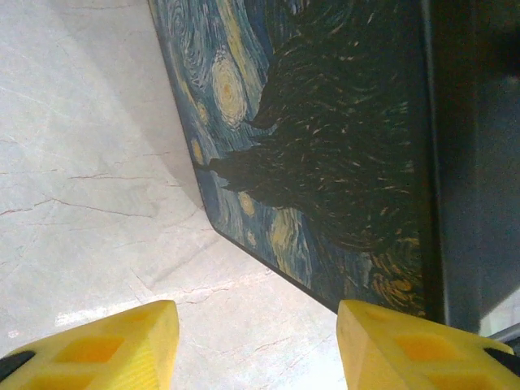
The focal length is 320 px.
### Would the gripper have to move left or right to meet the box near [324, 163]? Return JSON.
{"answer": "right"}

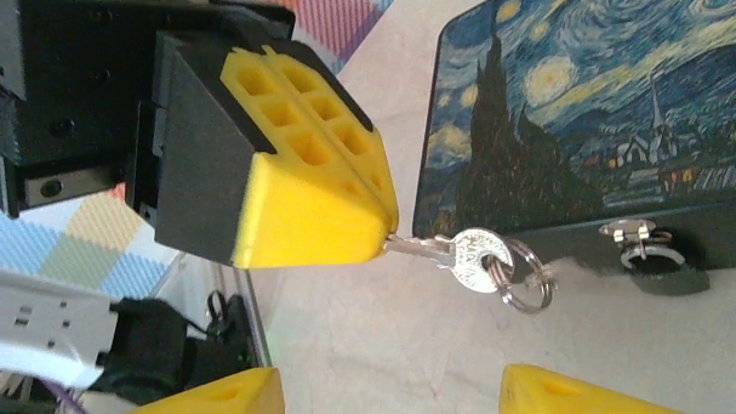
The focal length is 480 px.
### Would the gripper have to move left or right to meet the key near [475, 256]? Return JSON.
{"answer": "right"}

